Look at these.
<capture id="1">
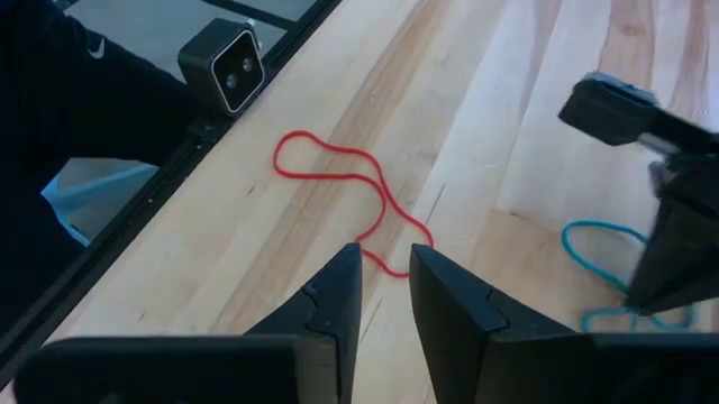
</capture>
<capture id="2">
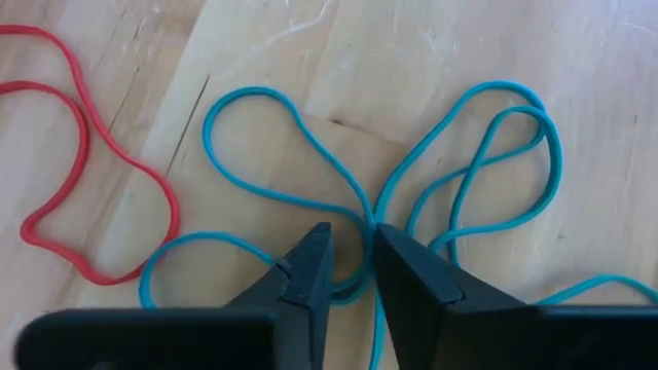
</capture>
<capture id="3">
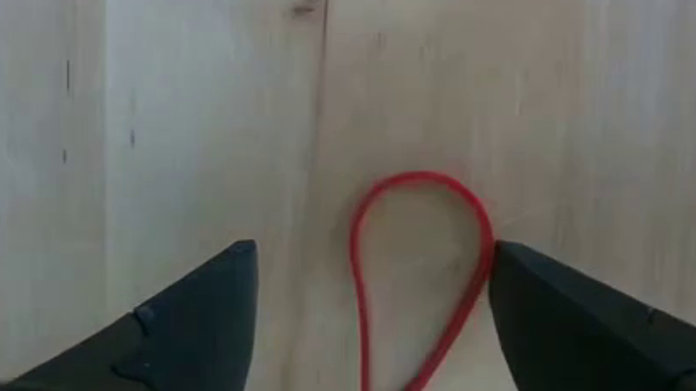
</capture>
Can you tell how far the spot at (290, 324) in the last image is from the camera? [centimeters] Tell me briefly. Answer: Looks like 11.5cm.
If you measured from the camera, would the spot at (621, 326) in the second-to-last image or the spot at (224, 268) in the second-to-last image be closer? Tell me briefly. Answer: Looks like the spot at (621, 326) in the second-to-last image.
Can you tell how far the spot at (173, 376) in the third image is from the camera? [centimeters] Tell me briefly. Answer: Around 6.1cm.
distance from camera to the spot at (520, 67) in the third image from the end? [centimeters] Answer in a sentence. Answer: The camera is 30.3cm from the spot at (520, 67) in the third image from the end.
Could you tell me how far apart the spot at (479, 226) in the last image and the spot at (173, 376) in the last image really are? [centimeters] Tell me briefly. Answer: Close to 6.4cm.
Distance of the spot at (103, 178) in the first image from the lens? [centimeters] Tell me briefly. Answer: 98.3cm, roughly.
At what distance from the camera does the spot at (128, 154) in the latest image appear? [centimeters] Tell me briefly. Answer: 11.2cm.
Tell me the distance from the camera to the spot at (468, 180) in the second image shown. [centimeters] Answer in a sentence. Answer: The spot at (468, 180) in the second image shown sits about 10.1cm away.
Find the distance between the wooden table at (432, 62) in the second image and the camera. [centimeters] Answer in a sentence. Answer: That's 10.6cm.
